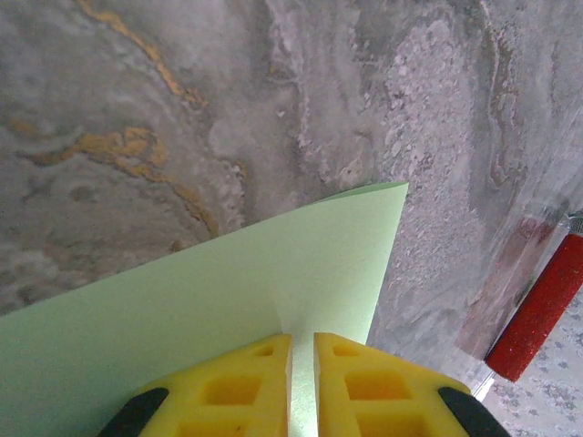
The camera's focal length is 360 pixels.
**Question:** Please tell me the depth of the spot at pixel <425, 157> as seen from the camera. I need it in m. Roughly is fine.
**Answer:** 0.10 metres

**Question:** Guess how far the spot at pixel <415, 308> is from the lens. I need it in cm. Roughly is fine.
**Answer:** 16 centimetres

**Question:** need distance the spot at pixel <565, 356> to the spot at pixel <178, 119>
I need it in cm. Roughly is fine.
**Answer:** 76 centimetres

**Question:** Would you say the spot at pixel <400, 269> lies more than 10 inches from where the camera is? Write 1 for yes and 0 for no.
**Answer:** 0

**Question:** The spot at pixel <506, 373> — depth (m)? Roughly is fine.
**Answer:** 0.42 metres

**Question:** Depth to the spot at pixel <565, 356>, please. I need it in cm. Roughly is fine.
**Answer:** 60 centimetres

